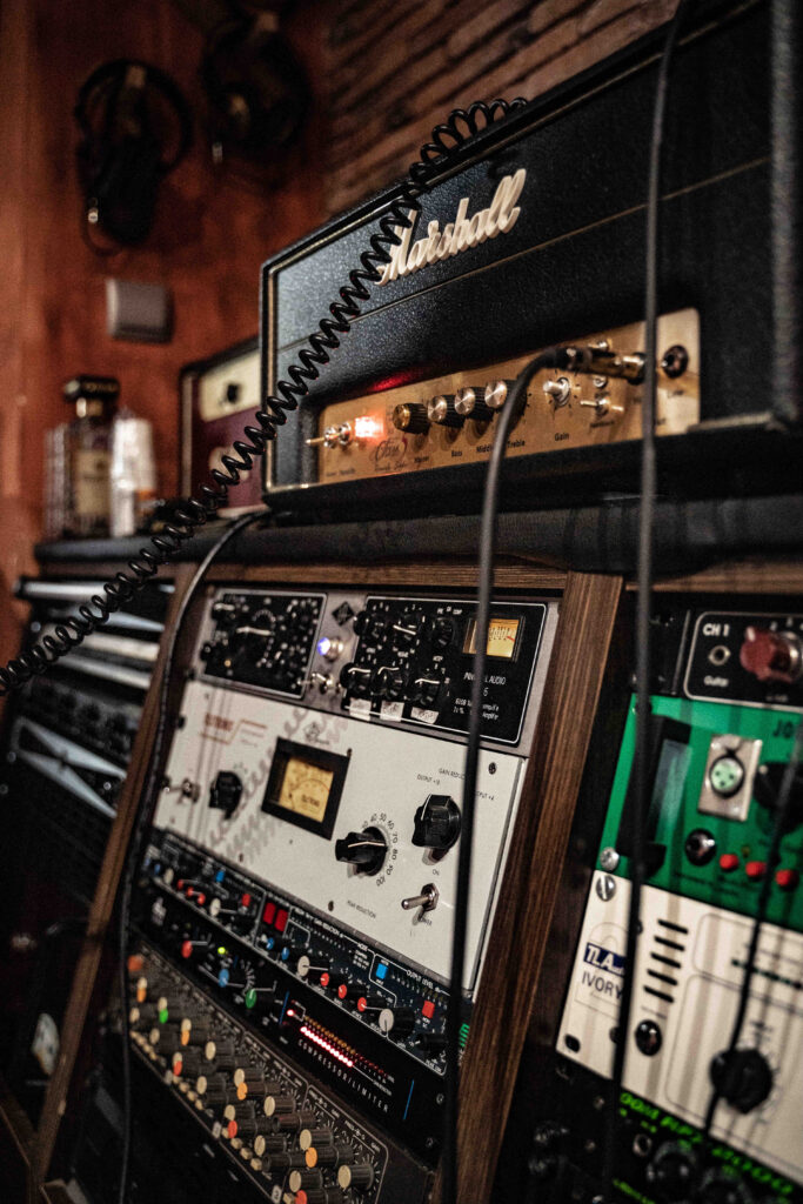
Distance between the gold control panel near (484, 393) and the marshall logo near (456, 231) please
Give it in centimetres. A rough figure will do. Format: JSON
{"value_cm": 11}
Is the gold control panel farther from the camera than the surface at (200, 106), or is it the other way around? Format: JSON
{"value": "surface at (200, 106)"}
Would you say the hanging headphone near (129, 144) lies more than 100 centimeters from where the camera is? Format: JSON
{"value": true}
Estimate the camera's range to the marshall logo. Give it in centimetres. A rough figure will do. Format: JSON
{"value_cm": 92}
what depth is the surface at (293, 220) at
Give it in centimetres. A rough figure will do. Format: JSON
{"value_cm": 198}
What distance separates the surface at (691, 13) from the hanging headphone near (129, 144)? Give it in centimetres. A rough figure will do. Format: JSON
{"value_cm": 116}
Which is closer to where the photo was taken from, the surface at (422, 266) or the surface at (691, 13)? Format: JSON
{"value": "surface at (691, 13)"}
